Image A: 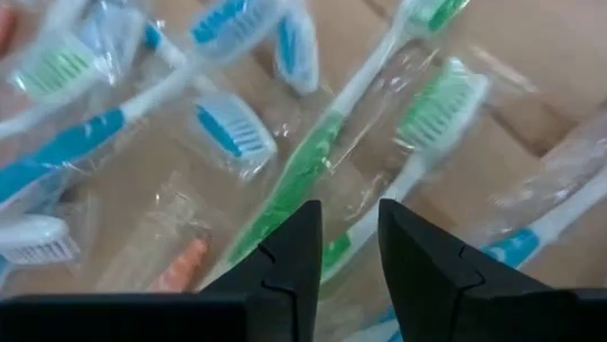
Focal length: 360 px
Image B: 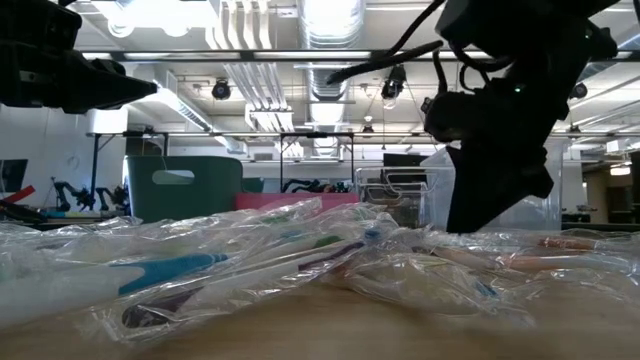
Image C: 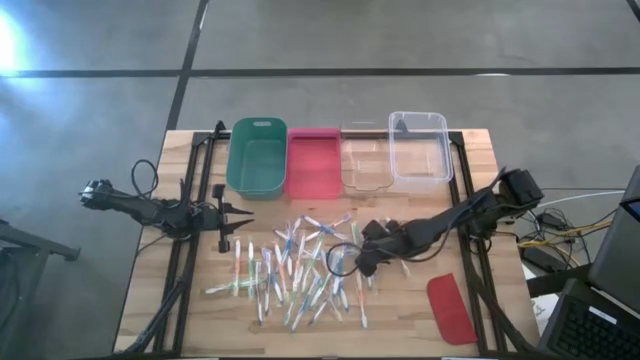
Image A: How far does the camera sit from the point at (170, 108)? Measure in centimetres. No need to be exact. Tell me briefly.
Roughly 13 cm.
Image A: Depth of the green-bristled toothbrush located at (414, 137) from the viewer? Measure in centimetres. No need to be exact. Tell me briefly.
Somewhere near 11 cm.
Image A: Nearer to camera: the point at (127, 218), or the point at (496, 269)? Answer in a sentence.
The point at (496, 269) is closest.
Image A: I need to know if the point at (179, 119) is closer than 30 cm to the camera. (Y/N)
Y
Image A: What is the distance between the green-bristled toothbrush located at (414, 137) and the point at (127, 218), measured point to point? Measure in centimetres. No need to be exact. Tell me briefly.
Best guess: 11 cm.
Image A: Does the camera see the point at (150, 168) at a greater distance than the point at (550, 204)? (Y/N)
Y
